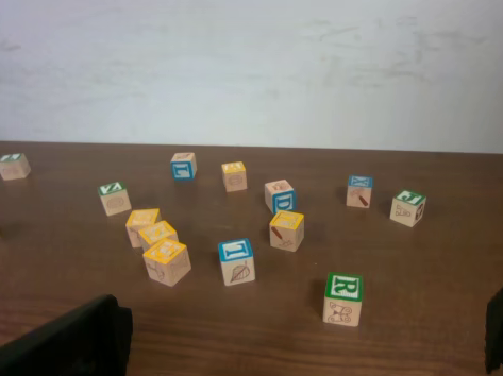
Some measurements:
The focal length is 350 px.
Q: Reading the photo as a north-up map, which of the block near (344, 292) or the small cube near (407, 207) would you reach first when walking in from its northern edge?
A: the small cube
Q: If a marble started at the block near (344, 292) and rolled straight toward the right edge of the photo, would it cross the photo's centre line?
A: no
